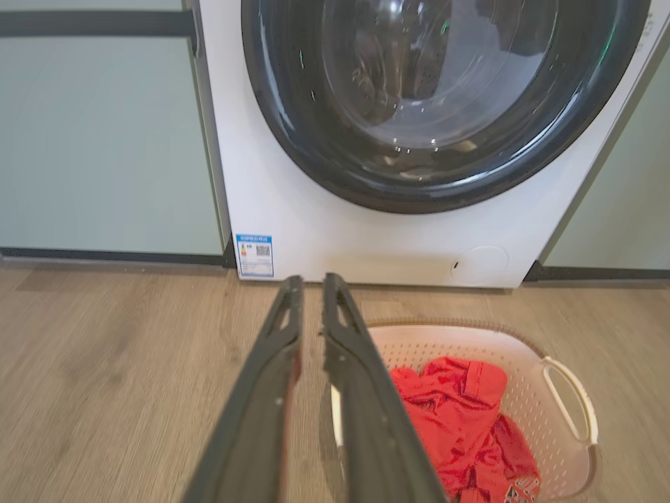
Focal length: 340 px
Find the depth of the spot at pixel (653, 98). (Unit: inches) 20 in
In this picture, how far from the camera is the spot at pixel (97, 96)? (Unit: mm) 471 mm
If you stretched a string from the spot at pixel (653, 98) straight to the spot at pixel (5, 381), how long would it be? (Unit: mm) 1145 mm
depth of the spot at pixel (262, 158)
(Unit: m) 0.54 m
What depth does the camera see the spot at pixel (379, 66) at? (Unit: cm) 47 cm
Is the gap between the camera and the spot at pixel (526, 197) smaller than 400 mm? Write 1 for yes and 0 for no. 0
